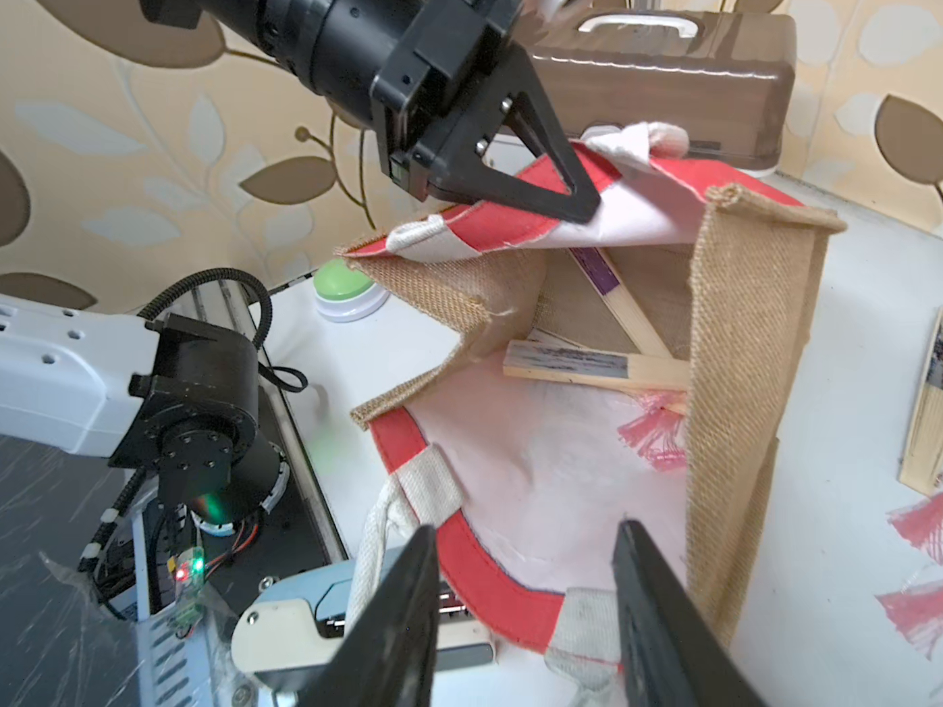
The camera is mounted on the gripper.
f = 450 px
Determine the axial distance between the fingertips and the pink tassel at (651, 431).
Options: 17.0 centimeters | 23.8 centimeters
23.8 centimeters
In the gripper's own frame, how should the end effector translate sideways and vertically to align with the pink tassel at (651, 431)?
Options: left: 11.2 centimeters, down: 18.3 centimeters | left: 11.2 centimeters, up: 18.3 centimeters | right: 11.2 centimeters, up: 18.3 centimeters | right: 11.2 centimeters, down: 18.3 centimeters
right: 11.2 centimeters, down: 18.3 centimeters
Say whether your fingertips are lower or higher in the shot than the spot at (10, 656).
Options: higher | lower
higher
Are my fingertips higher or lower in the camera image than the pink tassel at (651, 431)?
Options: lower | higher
lower
